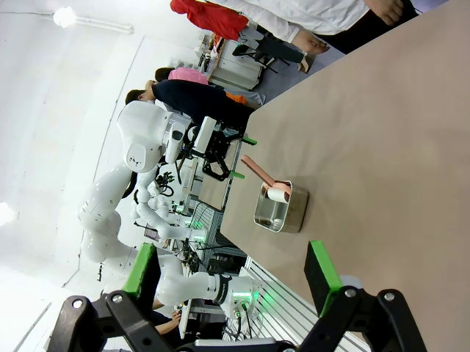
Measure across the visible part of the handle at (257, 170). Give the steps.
Physical size ~ 10.7 cm
Edge pixels: (242, 156), (273, 184)
Apparent size = sqrt((273 - 242)**2 + (184 - 156)**2) = 42 px
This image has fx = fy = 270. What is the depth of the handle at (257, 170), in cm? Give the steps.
Depth = focal length * physical size / apparent size = 270 * 10.7 / 42 = 68.8 cm
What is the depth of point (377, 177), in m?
0.423
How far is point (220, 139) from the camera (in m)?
0.628
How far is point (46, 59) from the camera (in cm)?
318.5
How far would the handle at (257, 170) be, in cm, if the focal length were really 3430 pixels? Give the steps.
Depth = focal length * physical size / apparent size = 3430 * 10.7 / 42 = 873.8 cm
